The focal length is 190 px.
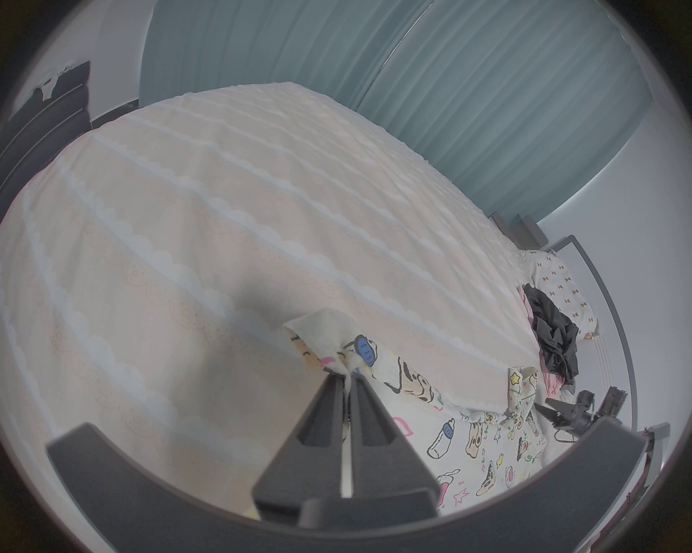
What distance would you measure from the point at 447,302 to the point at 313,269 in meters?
0.196

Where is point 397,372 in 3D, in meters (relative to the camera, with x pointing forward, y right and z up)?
(0.108, 0.033, -0.061)

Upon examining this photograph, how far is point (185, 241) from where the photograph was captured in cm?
11.9

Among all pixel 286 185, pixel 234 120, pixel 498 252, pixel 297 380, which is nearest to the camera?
pixel 297 380

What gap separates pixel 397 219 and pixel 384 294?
152 millimetres

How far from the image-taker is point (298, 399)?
0.107 m

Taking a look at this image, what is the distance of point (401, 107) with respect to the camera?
0.768 metres

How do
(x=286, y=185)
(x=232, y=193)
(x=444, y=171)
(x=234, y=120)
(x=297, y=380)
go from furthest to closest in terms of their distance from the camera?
(x=444, y=171)
(x=234, y=120)
(x=286, y=185)
(x=232, y=193)
(x=297, y=380)

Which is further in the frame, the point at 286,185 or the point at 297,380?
the point at 286,185

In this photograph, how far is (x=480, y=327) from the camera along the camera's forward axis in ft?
0.866

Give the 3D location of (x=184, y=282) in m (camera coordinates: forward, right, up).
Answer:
(0.106, -0.114, -0.004)

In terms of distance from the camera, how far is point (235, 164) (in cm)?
18.6

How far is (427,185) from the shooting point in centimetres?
51.5

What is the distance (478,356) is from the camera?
0.226m

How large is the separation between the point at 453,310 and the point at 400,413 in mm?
195

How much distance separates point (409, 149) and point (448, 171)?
47.7 centimetres

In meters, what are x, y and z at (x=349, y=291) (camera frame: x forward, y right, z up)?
(0.174, 0.004, -0.014)

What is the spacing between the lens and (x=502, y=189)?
102.0 centimetres

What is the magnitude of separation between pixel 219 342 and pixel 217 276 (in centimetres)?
4.9

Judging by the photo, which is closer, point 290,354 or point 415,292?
point 290,354

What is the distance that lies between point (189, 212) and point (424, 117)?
1.198 m

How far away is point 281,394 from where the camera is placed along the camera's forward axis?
0.341 feet

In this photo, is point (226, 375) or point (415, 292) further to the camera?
point (415, 292)
